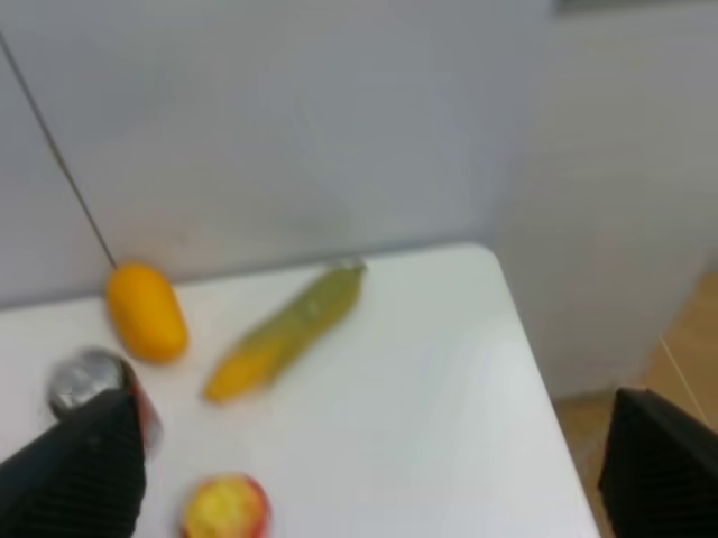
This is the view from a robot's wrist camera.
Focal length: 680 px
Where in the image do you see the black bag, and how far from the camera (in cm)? This image doesn't seem to have a black bag in it.
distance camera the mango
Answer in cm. 61.2 centimetres
